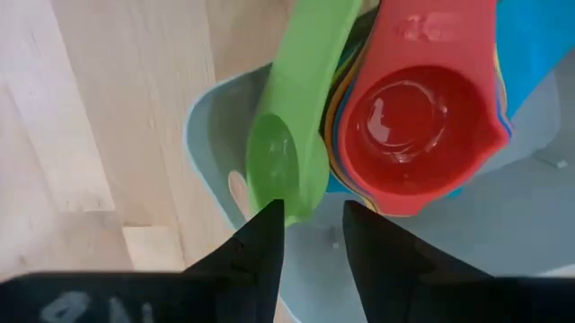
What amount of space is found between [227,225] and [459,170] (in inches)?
6.35

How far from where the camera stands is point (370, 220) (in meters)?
0.083

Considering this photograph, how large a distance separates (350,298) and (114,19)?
0.218 meters

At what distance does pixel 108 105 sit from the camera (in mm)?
192

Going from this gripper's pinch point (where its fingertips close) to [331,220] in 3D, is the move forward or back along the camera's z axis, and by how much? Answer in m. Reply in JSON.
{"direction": "forward", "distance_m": 0.105}

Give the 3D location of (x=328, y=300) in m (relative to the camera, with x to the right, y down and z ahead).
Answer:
(0.025, 0.081, 0.167)

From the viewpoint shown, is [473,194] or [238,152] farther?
[473,194]

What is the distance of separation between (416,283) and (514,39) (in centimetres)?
11.3

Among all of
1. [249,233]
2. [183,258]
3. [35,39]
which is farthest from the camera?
[183,258]

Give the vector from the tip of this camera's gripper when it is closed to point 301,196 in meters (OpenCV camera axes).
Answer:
(-0.004, -0.005, 0.004)

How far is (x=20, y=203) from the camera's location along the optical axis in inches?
8.76

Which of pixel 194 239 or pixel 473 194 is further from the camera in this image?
pixel 194 239

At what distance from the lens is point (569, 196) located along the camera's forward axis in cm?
15.8

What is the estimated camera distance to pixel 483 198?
0.186 metres

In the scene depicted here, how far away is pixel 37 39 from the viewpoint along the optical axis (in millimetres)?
179

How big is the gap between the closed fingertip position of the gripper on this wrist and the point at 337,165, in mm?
26

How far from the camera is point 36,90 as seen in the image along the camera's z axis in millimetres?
190

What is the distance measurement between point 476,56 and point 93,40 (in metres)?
0.206

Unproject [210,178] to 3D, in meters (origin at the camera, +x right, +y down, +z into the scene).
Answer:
(-0.031, 0.007, 0.121)

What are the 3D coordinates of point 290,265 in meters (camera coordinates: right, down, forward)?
(0.003, 0.061, 0.169)

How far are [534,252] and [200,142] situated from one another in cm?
17.2

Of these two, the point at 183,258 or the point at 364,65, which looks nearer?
the point at 364,65

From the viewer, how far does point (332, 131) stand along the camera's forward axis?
0.385 ft

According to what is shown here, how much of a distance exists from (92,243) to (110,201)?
4.6cm

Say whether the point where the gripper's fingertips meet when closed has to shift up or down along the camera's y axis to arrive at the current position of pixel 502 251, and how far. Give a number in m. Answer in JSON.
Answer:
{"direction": "down", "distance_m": 0.030}

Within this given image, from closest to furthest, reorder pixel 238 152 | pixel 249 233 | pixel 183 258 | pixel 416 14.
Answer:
pixel 249 233
pixel 416 14
pixel 238 152
pixel 183 258

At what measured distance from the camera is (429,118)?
12.8cm
